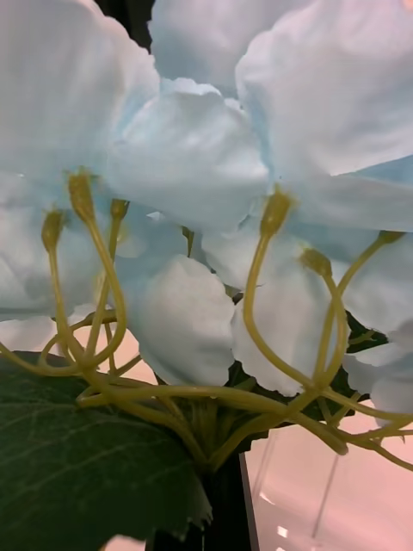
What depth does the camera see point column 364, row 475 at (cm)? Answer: It's about 24.8 cm away.
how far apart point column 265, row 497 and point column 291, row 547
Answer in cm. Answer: About 3.8 cm.
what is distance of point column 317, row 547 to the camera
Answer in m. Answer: About 0.249 m from the camera.
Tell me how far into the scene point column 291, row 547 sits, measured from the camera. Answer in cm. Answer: It's roughly 25.4 cm from the lens.
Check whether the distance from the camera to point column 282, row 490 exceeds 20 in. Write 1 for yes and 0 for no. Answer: 0
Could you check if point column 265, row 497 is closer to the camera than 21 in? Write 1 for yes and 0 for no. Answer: 1
